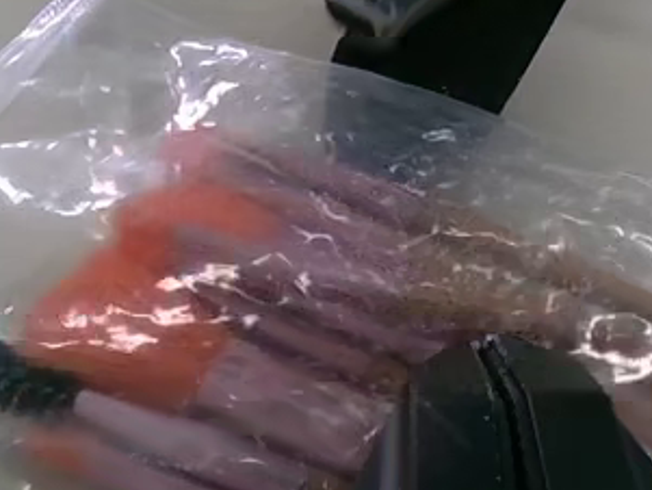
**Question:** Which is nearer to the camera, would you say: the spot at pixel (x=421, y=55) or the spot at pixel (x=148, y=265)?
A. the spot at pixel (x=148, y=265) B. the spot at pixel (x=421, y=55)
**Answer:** A.

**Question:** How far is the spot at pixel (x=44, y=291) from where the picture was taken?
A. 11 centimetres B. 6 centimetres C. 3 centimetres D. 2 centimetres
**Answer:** A.

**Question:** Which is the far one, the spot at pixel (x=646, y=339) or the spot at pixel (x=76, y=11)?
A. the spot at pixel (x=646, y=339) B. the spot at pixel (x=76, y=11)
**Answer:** B.

